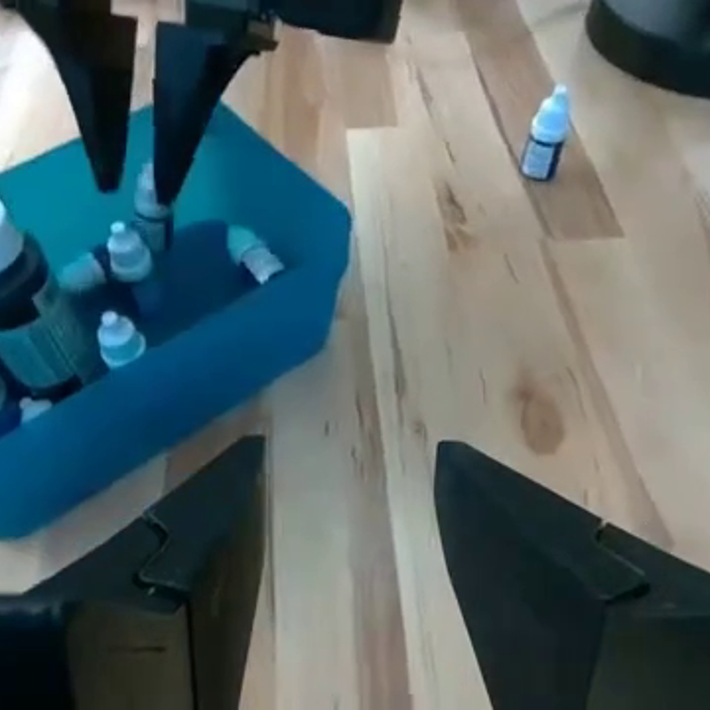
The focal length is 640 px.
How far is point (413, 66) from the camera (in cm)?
41.3
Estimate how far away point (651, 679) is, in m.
0.05
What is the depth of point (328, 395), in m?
0.27
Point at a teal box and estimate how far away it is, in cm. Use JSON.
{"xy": [235, 332], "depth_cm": 23.5}
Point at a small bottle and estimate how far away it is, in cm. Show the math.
Position in the image: (543, 150)
Edges: (534, 178), (563, 85)
Apparent size = √((563 - 534)² + (178 - 85)²) = 97 px
Actual size ≈ 4.7 cm
Depth = focal length · actual size / apparent size = 640 · 4.7 / 97 = 31.0 cm
